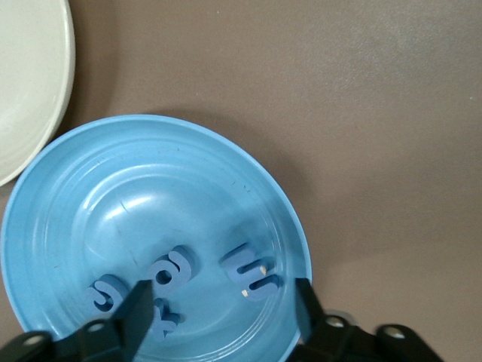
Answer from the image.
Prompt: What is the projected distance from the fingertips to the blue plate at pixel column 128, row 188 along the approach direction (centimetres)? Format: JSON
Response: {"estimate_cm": 3.7}

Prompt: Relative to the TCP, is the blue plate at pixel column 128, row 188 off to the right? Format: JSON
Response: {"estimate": false}

